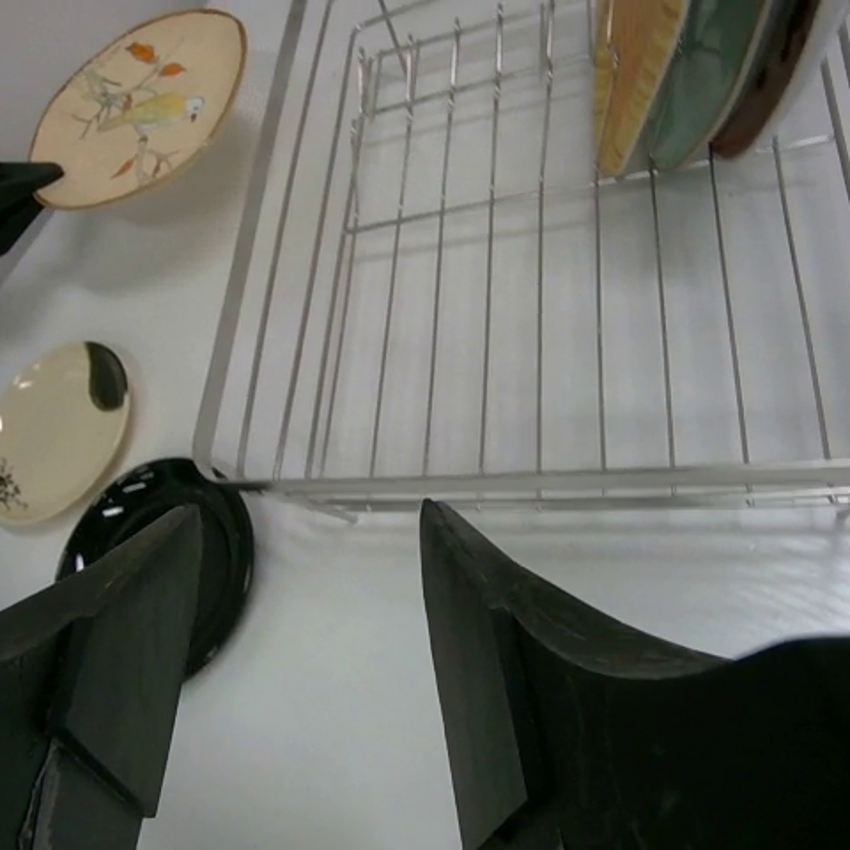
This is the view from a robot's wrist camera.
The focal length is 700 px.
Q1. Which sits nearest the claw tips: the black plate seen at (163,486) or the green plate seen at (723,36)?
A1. The green plate sits closer.

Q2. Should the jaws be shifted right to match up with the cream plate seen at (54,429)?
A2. No

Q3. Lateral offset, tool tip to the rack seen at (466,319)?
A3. I'd say 9 centimeters to the right.

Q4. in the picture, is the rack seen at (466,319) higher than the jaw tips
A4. Yes.

